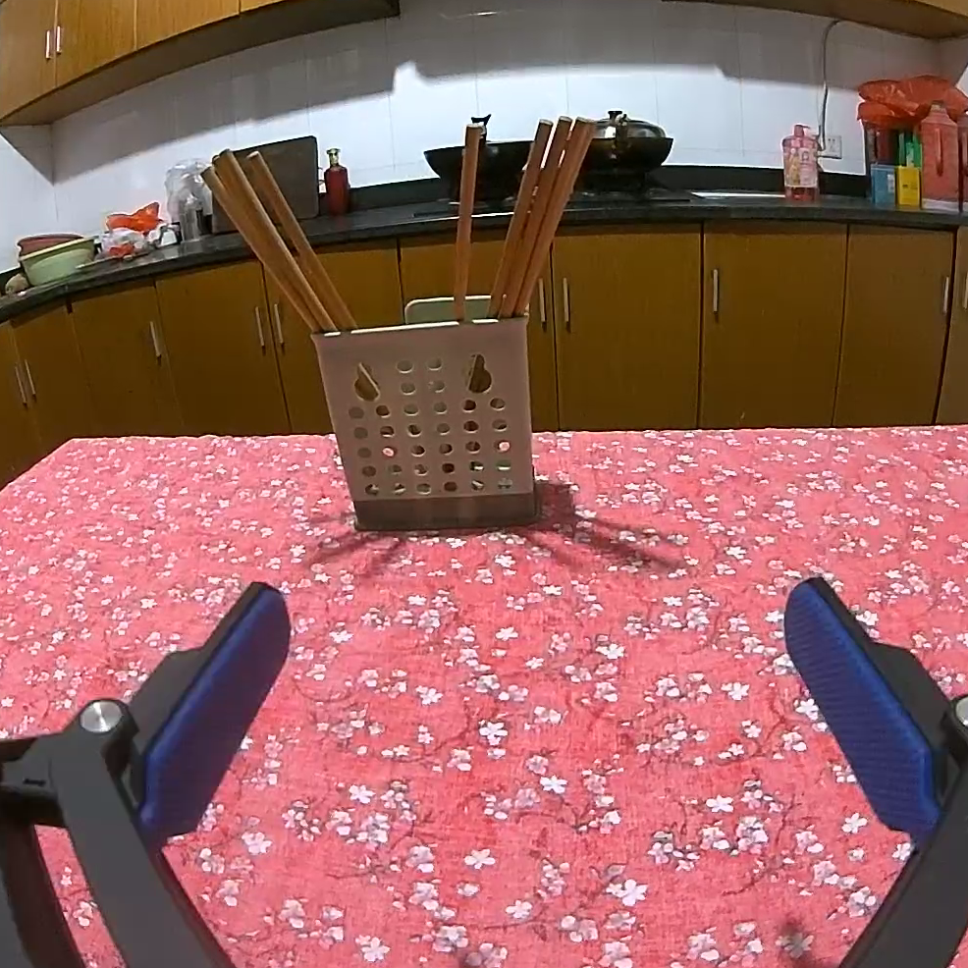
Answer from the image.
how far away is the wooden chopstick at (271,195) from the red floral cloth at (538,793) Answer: Approximately 34.7 cm
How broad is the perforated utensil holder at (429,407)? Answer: Approximately 13.0 cm
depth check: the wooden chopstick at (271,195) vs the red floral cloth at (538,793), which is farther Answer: The wooden chopstick
